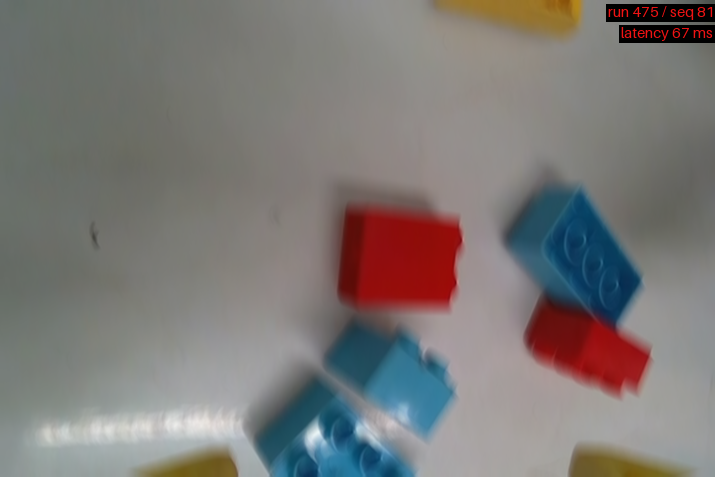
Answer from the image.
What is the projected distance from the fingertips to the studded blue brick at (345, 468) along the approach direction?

52 mm

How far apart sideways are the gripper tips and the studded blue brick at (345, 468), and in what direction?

19 mm left

